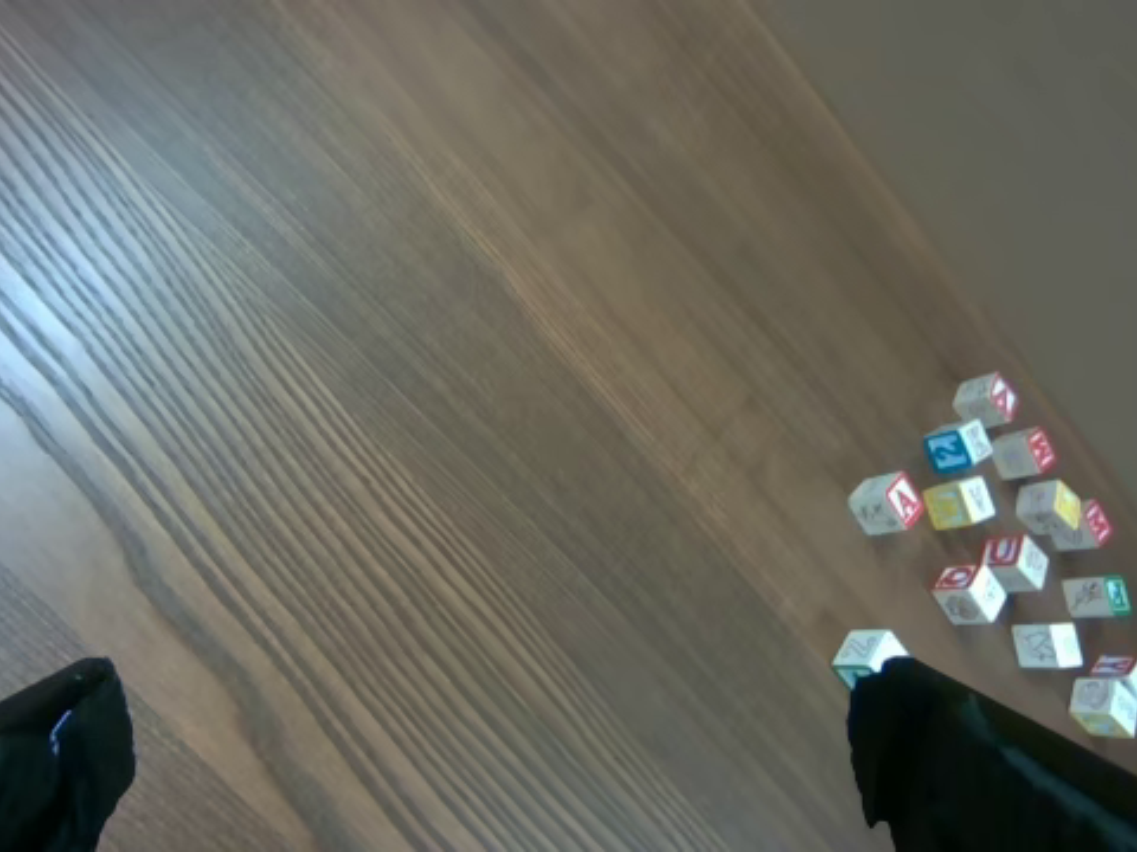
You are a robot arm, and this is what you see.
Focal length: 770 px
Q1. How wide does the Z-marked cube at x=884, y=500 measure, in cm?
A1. 4 cm

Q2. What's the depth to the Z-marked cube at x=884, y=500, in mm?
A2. 501 mm

